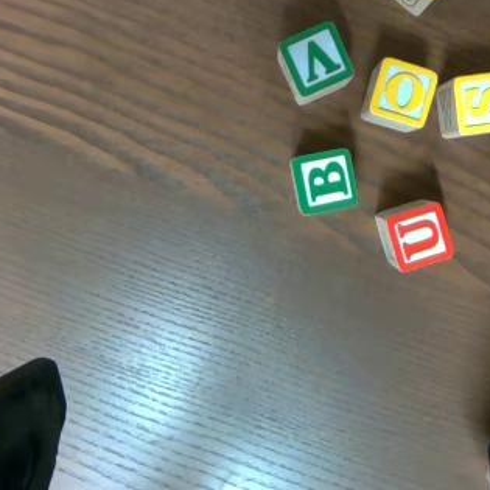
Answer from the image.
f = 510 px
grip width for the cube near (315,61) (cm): 3.3
